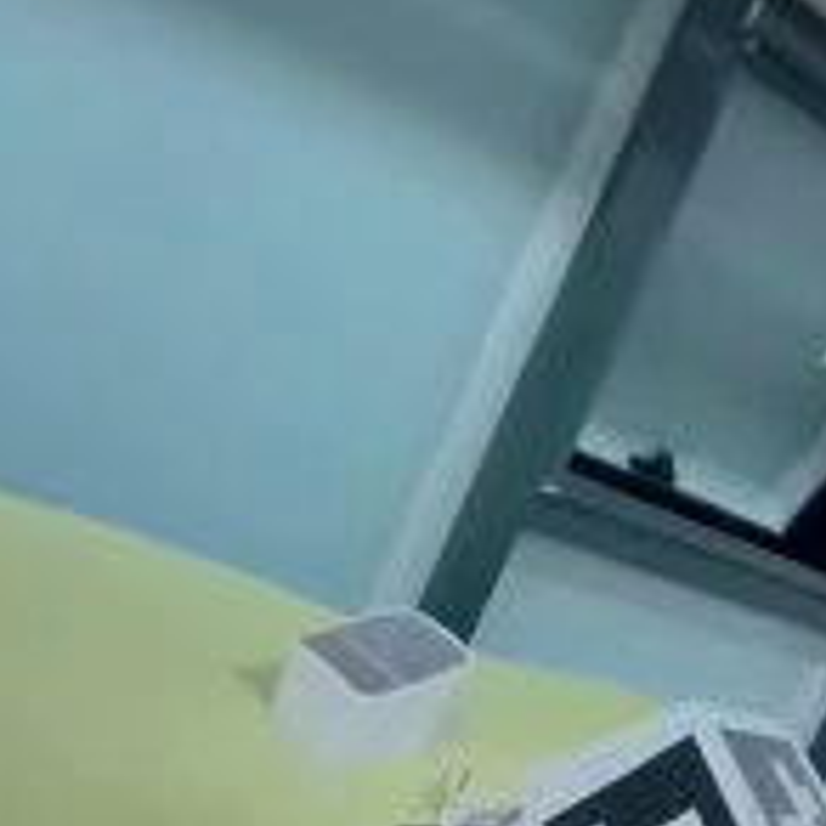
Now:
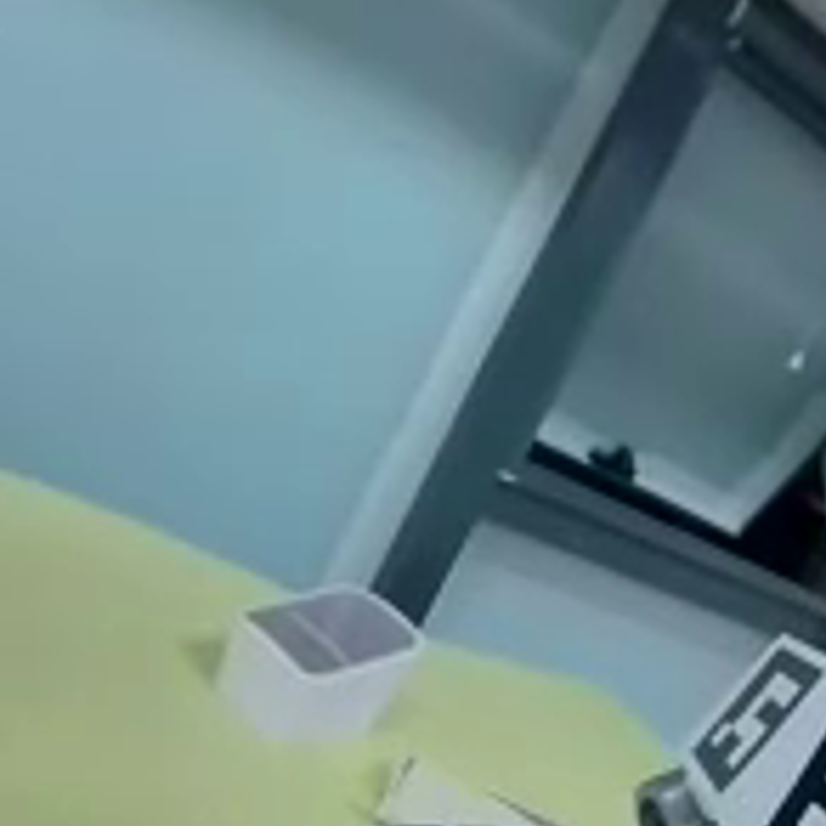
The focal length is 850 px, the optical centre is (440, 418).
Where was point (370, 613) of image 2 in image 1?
[419, 632]
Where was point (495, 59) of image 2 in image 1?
[513, 75]
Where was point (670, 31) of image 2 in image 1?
[686, 37]
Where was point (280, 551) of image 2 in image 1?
[327, 575]
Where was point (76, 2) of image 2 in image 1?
[99, 45]
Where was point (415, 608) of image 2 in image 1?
[463, 624]
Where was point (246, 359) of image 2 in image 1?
[284, 385]
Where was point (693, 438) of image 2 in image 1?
[732, 439]
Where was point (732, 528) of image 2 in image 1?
[775, 527]
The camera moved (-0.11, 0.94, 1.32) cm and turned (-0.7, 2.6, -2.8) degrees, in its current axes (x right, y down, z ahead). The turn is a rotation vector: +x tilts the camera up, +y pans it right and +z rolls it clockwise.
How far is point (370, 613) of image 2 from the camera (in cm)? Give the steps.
In image 1: (419, 632)
Lens distortion: small
Without the rotation = (419, 632) rotated by (0.7, -2.6, 2.8) degrees = (370, 619)
Shift in y = 619 - 613 = 6 px, too small to triangulate
Depth by eye ≈ 69.1 cm
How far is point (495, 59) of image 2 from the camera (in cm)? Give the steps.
In image 1: (513, 75)
Lens distortion: too large to triangulate
Depth by eye ≈ 116.4 cm
